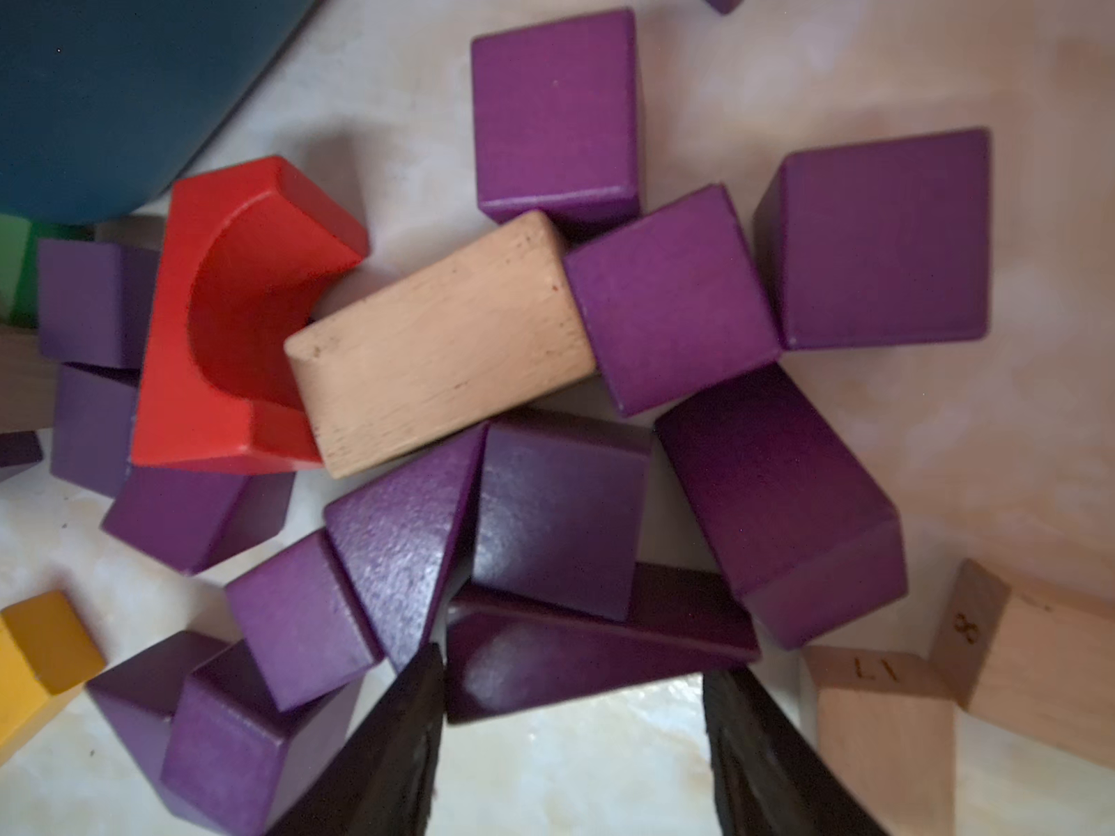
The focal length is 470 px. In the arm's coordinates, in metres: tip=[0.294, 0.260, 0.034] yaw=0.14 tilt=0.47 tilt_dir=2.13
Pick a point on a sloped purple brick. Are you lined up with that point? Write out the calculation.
Sloped purple brick: at (591, 650)
Going straight down, the gripper lands at: (571, 671)
Gap right in the picture ≈ 0.005 m
Gap up in the picture ≈ 0.009 m
Picture right, in the arm's axes = (cos(yaw), sin(yaw)) = (cos(0.14), sin(0.14)) = (0.990, 0.140)
Picture up, in the arm's axes = (-sin(yaw), cos(yaw)) = (-0.140, 0.990)
Move = gap right · picture right + gap up · picture up = 0.005 · (0.990, 0.140) + 0.009 · (-0.140, 0.990) = (0.004, 0.010) m
Goal = tip + move = (0.294, 0.260) + (0.004, 0.010) = (0.298, 0.270) m
Length of the move = √(0.004² + 0.010²) = 0.011 m
Lined up (within 0.02 m)? 0.011 < 0.02, so yes
